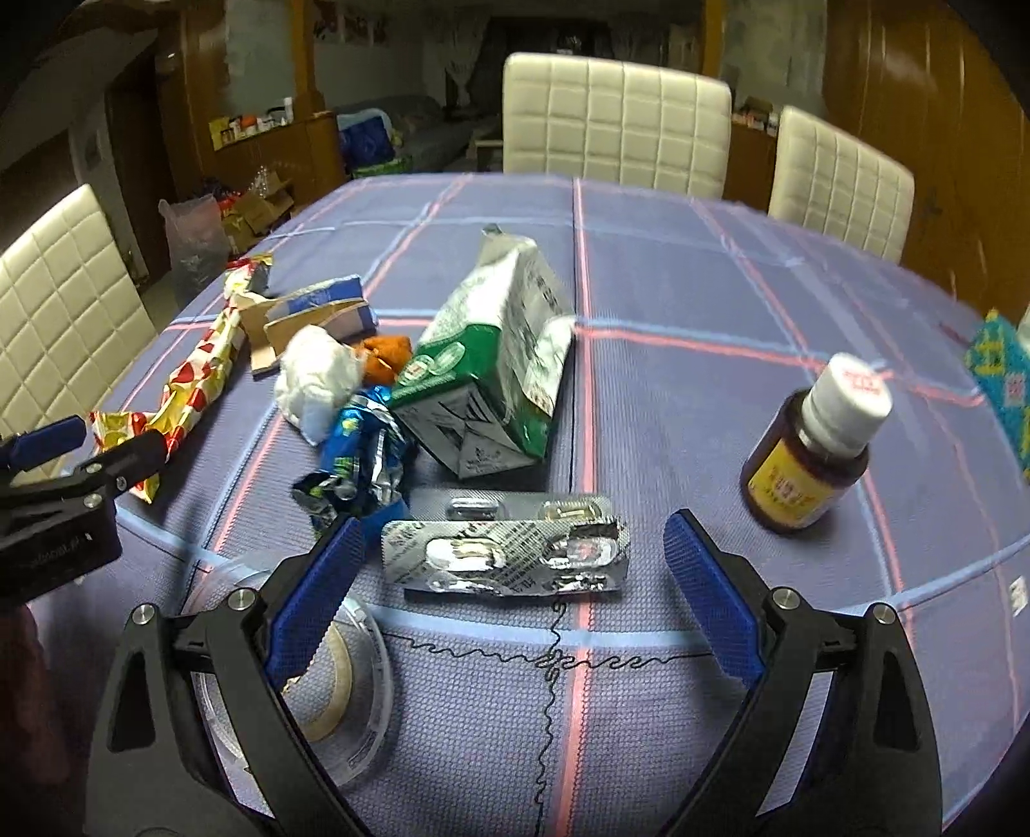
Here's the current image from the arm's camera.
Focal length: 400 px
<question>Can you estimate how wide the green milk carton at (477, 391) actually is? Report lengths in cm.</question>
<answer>about 5.8 cm</answer>
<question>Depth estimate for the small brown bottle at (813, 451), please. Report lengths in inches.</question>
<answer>about 4.2 in</answer>
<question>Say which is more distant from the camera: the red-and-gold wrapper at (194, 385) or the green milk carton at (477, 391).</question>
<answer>the red-and-gold wrapper</answer>
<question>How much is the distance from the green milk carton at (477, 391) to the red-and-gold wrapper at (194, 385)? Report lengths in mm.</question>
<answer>about 181 mm</answer>
